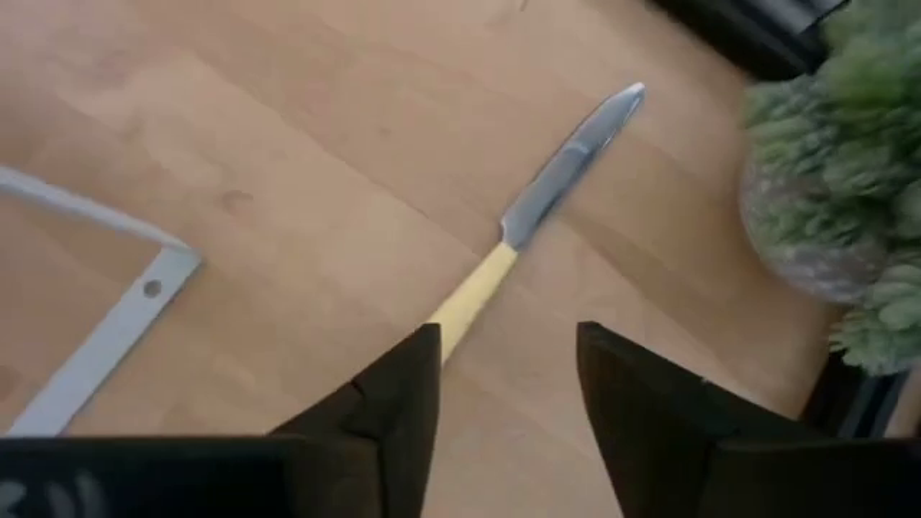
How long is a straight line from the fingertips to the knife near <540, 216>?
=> 10.7 cm in a straight line.
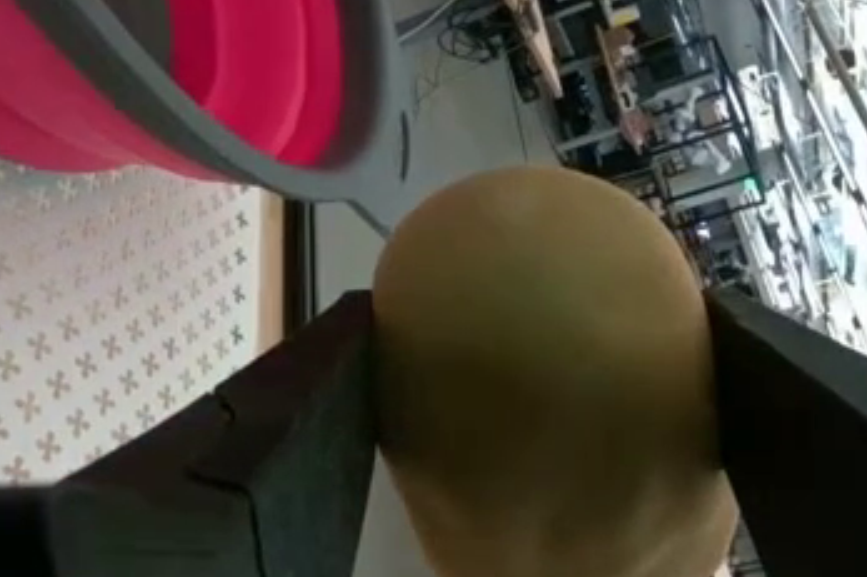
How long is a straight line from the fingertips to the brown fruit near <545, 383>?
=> 1.9 cm in a straight line.
